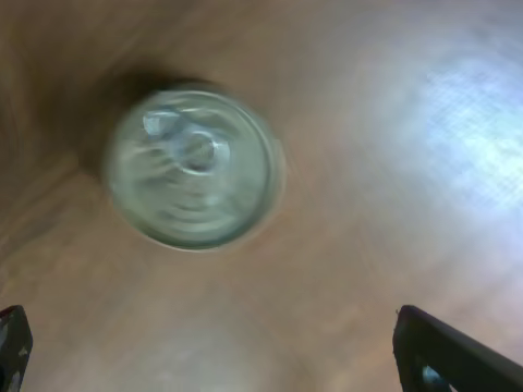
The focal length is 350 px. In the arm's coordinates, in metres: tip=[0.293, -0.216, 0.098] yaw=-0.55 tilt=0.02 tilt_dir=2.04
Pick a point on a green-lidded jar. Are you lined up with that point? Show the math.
Green-lidded jar: at (194, 168)
Going straight down, the gripper lands at: (218, 203)
Gap right in the image: about -0.011 m
Gap up in the image: about 0.018 m
Image right, in the arm's axes = (cos(yaw), sin(yaw)) = (cos(-0.55), sin(-0.55)) = (0.853, -0.523)
Image up, in the arm's axes = (-sin(yaw), cos(yaw)) = (0.523, 0.853)
Move = gap right * image right + gap up * image up = -0.011 * (0.853, -0.523) + 0.018 * (0.523, 0.853) = (0.000, 0.021) m
Goal = tip + move = (0.293, -0.216) + (0.000, 0.021) = (0.293, -0.195) m
Distance to move = sqrt(0.000^2 + 0.021^2) = 0.021 m
Lined up (within 0.02 m)? 0.021 >= 0.02, so no
